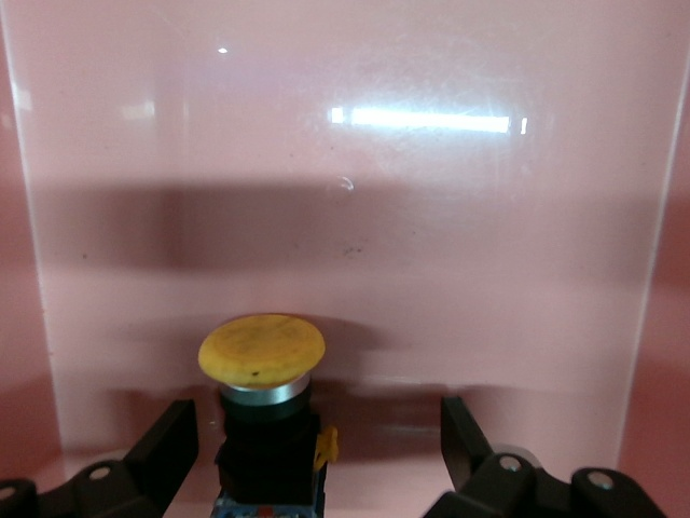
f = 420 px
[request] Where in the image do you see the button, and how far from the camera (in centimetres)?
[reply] [263, 357], 13.1 cm
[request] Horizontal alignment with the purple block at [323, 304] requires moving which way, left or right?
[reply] no purple block in this image
